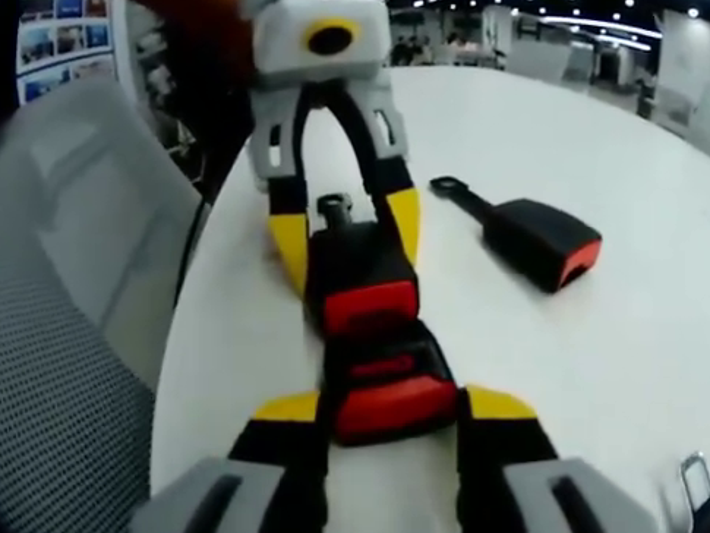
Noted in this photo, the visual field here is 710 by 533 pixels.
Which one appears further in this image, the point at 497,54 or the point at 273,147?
the point at 497,54

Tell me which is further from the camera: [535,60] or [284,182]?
[535,60]

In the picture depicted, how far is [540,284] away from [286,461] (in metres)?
0.167

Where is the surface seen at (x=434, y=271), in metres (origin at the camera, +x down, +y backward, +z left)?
(0.003, -0.185, -0.048)

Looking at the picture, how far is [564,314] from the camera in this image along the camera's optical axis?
144 millimetres

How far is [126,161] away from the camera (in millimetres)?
197

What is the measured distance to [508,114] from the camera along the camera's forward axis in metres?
0.485

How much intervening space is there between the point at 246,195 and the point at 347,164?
0.375ft

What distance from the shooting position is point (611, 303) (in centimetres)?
14.1

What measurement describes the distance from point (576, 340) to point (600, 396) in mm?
36

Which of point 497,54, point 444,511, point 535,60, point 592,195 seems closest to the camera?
point 444,511

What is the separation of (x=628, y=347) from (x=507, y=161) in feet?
0.831

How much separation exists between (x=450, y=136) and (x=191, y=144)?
4.380ft

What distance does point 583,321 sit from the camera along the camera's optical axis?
0.137m

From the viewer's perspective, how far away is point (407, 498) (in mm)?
91

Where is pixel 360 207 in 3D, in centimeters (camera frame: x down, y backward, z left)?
(-4.9, -25.3, -0.5)

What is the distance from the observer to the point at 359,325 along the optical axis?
139mm

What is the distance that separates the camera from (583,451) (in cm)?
8.6

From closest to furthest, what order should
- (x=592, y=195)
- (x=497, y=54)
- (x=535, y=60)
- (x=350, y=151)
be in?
(x=592, y=195), (x=350, y=151), (x=535, y=60), (x=497, y=54)

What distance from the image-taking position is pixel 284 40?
11.9 centimetres

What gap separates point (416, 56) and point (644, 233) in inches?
229.39

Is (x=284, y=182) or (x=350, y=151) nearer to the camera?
(x=284, y=182)

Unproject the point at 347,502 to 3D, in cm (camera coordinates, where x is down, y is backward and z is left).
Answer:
(9.0, -9.2, 0.5)
